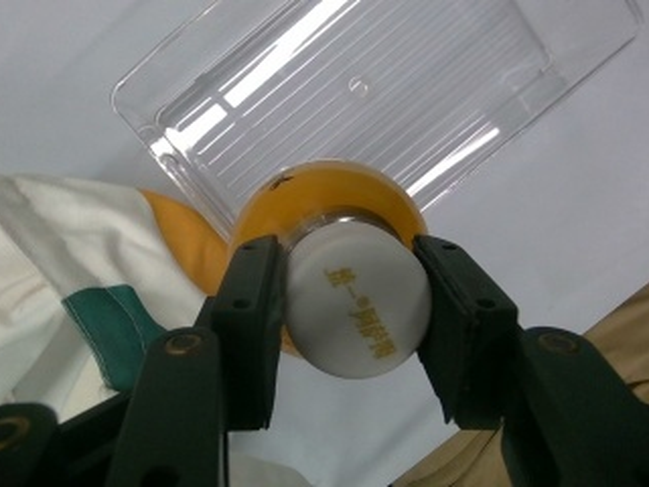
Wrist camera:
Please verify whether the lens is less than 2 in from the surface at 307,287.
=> No.
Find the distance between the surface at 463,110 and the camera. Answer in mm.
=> Roughly 319 mm.
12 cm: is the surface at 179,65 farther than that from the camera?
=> Yes.
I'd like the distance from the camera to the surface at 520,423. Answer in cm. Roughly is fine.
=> 7 cm.
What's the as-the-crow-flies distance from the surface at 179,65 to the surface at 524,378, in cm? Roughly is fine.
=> Close to 29 cm.
